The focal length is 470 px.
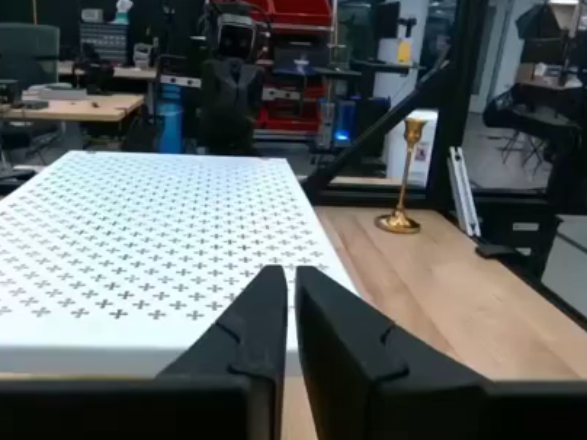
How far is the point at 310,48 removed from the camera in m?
4.32

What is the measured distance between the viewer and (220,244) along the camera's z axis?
269mm

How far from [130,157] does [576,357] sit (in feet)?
1.47

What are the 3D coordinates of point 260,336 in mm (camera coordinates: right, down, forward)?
(-5, 18, 71)

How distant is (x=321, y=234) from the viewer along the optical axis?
0.29 meters

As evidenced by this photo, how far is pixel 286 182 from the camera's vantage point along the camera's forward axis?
1.289ft

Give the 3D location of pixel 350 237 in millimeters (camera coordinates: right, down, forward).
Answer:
(78, 24, 666)

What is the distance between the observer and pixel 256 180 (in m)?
0.40

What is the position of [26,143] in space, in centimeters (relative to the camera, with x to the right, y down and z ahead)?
(-155.4, -44.8, 259.2)

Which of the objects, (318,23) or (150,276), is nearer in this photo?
(150,276)

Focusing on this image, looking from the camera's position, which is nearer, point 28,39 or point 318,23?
point 28,39

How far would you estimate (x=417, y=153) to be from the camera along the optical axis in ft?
2.66

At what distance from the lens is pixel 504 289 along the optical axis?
1.844 feet

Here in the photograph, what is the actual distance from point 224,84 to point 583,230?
3.61m

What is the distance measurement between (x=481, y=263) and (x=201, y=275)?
1.606 feet

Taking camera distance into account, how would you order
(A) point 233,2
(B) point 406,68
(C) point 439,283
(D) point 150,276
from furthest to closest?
(B) point 406,68
(A) point 233,2
(C) point 439,283
(D) point 150,276

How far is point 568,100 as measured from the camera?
842 mm

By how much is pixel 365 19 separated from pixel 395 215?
402.7cm

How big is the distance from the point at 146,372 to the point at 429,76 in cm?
69.0

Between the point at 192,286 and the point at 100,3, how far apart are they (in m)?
5.14

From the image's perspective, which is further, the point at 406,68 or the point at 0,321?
the point at 406,68

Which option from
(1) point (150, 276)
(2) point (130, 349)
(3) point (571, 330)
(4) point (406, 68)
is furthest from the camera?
(4) point (406, 68)

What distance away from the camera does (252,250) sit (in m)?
0.26
